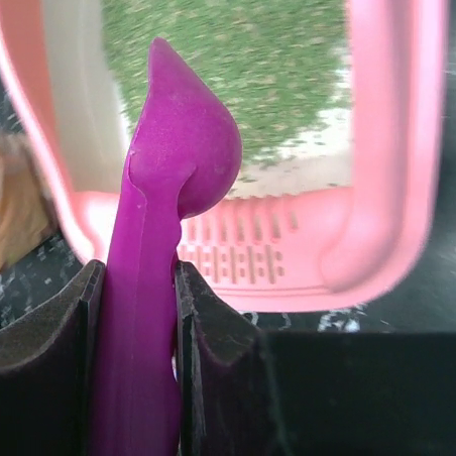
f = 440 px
[request] To make 'the scoop located at (179,163) is ___ the camera than the litter located at (239,52)' true, which would you put in the blank, farther from or closer to?
[reply] closer to
[request] In top-left-origin pixel coordinates, is the y of the litter located at (239,52) minus the y of the scoop located at (179,163) positive or negative?
[reply] negative
[request] Which way should I slide the crop box to centre the box located at (395,153), right or left?
[reply] right
[request] Which of the scoop located at (179,163) or the litter located at (239,52) has the larger y coordinate if y increases downward in the image?
[reply] the scoop
